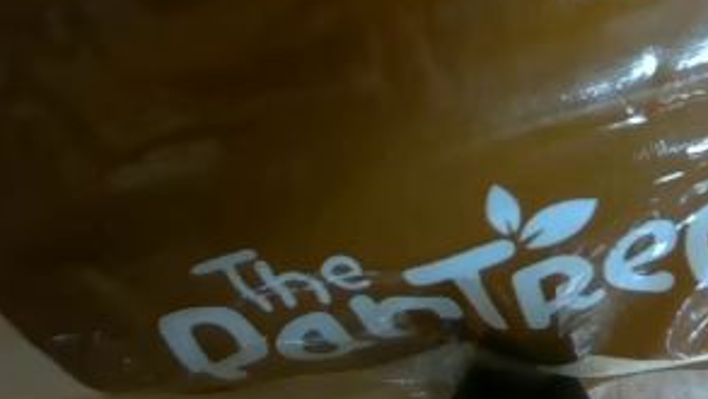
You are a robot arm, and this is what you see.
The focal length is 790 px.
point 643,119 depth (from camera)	3.3 inches
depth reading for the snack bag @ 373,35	3.3 inches
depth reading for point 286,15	3.4 inches
